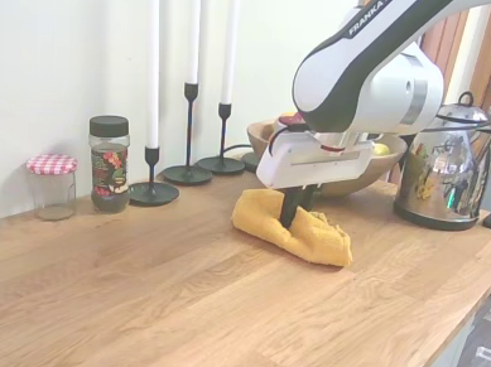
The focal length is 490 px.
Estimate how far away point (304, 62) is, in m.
0.560
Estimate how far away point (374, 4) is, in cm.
47.9
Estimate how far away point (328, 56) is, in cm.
52.6
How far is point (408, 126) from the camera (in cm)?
57.6
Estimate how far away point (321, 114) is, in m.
0.541
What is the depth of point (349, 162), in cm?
75.5
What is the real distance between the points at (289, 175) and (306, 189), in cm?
6.5
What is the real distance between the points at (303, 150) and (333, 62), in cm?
18.2
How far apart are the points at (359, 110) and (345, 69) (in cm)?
5.2
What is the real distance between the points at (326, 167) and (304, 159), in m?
0.051
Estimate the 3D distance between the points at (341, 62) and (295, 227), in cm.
34.4
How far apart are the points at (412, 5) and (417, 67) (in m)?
0.126
